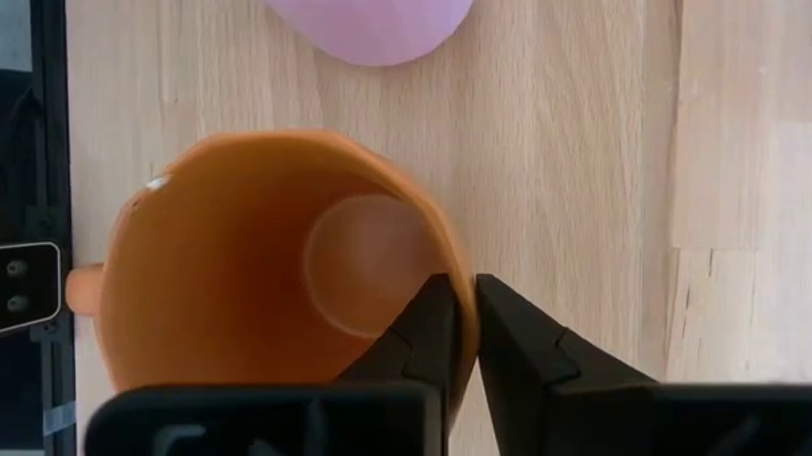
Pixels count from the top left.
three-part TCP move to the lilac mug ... Left 2.8 cm / up 6.7 cm / forward 6.1 cm
